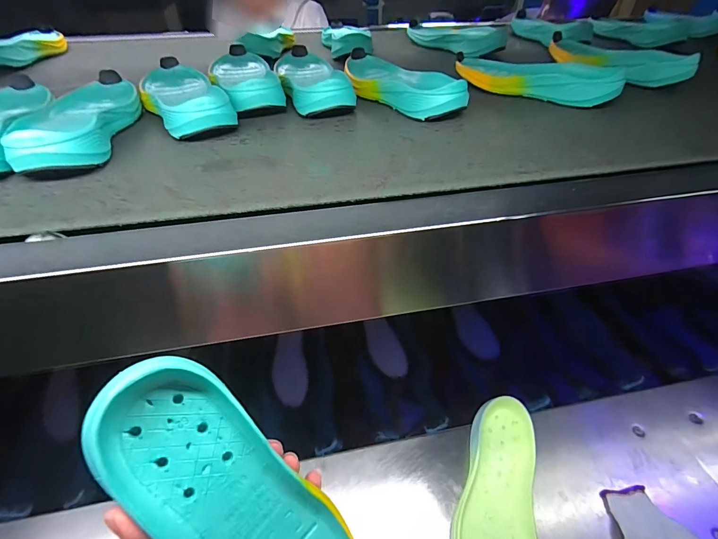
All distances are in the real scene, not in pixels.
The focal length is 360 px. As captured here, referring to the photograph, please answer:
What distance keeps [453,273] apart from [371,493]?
16.12 inches

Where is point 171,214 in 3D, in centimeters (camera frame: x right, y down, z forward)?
(-15.2, -4.4, 29.6)

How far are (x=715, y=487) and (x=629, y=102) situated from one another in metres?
0.561

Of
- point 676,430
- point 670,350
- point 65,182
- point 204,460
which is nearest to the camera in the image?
point 204,460

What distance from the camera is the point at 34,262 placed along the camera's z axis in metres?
0.244

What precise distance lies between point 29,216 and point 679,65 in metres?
0.772

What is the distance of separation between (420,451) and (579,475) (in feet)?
0.755

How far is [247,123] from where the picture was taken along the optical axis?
1.431 ft

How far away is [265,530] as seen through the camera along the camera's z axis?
0.219m

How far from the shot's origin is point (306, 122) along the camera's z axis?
440 millimetres

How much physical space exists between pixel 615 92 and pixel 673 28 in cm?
47.9

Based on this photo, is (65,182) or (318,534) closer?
(318,534)

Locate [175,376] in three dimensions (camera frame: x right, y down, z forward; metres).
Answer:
(-0.108, 0.062, 0.213)

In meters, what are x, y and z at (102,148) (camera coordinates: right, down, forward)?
(-0.249, -0.117, 0.353)

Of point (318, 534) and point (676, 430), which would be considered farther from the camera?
point (676, 430)

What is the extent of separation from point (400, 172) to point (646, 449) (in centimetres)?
59.0

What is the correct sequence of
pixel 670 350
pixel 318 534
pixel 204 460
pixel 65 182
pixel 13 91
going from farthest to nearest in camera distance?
1. pixel 670 350
2. pixel 13 91
3. pixel 65 182
4. pixel 318 534
5. pixel 204 460

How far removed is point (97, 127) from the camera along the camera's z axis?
35.3cm

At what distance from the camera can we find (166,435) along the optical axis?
0.679 ft

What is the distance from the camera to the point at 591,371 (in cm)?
69.6

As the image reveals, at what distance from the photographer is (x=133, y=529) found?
180 millimetres

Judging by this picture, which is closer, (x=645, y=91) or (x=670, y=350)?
(x=645, y=91)

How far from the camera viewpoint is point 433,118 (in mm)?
447
